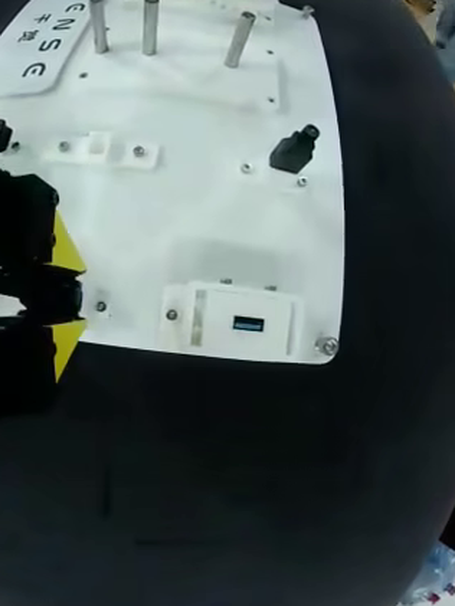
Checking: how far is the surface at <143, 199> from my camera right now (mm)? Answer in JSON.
{"answer_mm": 128}

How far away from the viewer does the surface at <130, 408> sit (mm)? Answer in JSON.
{"answer_mm": 128}

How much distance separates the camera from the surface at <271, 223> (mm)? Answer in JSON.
{"answer_mm": 143}

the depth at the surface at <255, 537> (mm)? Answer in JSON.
{"answer_mm": 138}

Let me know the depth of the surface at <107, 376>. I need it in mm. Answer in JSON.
{"answer_mm": 126}

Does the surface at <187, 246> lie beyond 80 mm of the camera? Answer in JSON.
{"answer": true}

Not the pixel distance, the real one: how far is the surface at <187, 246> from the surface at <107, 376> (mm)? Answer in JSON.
{"answer_mm": 68}

